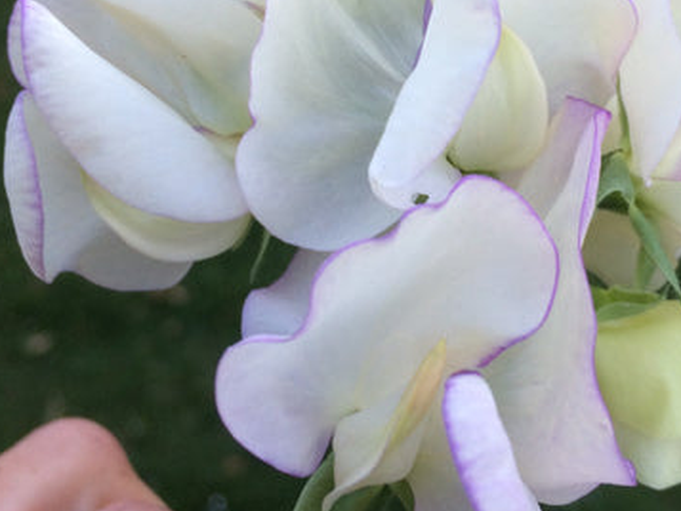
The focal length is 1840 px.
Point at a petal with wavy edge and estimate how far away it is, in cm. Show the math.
Position in the image: (567, 336)
Edge pixels: (556, 500), (571, 100)
Size in the image = sqrt((571 - 556)^2 + (500 - 100)^2) = 400 px
True size: about 4.7 cm
Distance = focal length * true size / size in the image = 1840 * 4.7 / 400 = 21.6 cm
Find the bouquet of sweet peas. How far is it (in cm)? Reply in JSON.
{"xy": [456, 153], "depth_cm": 22.7}
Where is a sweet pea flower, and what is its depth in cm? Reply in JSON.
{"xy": [454, 391], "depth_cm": 20.3}
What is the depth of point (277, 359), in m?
0.213
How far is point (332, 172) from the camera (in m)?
0.229
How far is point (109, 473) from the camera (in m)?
0.340
